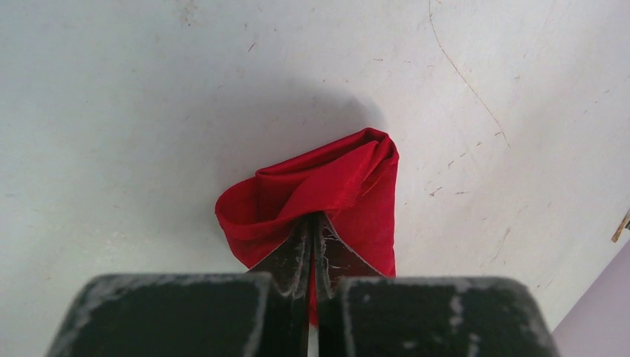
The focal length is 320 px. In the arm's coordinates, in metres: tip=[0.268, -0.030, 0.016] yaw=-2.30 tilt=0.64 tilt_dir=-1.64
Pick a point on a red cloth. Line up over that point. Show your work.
Red cloth: at (337, 180)
Spot straight below the gripper: (303, 207)
Gap right in the picture ≈ 0.008 m
Gap up in the picture ≈ 0.021 m
Picture right, in the arm's axes = (cos(yaw), sin(yaw)) = (cos(-2.30), sin(-2.30)) = (-0.666, -0.746)
Picture up, in the arm's axes = (-sin(yaw), cos(yaw)) = (0.746, -0.666)
Move = gap right × picture right + gap up × picture up = 0.008 × (-0.666, -0.746) + 0.021 × (0.746, -0.666) = (0.010, -0.020) m
Target = tip + move = (0.268, -0.030) + (0.010, -0.020) = (0.278, -0.050) m
Length of the move = √(0.010² + (-0.020)²) = 0.022 m
Already lined up (within 0.02 m)? 0.022 ≥ 0.02, so no
